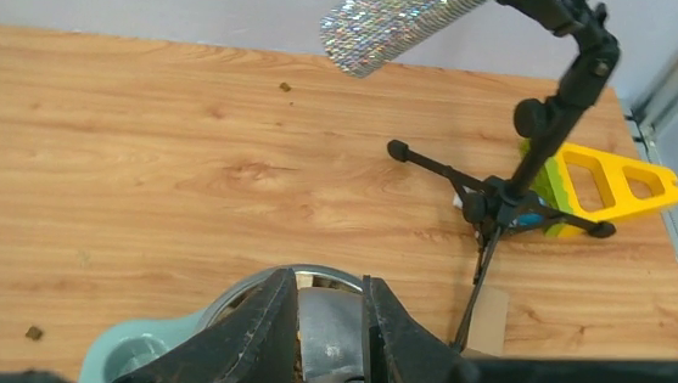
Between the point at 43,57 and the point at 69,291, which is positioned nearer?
the point at 69,291

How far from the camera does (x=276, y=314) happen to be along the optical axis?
0.116 metres

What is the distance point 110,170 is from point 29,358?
0.153m

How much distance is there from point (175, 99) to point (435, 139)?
235 millimetres

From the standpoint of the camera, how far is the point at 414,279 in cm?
39.1

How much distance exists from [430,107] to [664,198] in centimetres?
21.9

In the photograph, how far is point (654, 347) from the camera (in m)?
0.377

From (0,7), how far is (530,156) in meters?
0.481

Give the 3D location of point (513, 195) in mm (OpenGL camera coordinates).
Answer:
(118, -3, -352)

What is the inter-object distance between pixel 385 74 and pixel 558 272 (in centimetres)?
24.7

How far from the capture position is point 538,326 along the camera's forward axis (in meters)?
0.379

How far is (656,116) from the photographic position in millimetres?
541

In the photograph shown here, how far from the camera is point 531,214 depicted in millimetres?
398

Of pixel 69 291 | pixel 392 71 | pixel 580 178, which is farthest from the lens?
pixel 392 71

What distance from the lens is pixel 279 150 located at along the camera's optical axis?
45.0 centimetres

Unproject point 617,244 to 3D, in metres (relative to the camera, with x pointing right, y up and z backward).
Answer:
(0.234, -0.045, -0.429)

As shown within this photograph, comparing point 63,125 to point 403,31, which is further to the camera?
point 63,125

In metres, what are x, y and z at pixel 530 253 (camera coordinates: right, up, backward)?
(0.154, -0.050, -0.416)

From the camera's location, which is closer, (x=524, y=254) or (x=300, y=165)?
(x=524, y=254)

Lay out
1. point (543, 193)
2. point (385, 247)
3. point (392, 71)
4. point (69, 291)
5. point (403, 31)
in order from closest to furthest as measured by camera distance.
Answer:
point (403, 31), point (69, 291), point (385, 247), point (543, 193), point (392, 71)

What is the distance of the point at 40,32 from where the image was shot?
0.502m

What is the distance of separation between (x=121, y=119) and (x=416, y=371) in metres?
0.431

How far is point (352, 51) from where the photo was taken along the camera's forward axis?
267mm
